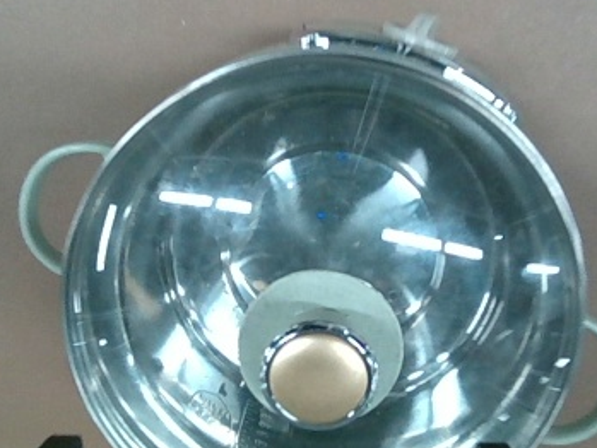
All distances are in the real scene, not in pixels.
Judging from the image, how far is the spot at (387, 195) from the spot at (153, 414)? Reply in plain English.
The direct distance between the spot at (387, 195) and the spot at (153, 414) works out to 176 mm.

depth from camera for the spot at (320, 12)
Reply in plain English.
The estimated depth of the spot at (320, 12) from the camera is 402 mm.

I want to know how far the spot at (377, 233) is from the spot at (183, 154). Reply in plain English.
The spot at (377, 233) and the spot at (183, 154) sit about 131 mm from each other.

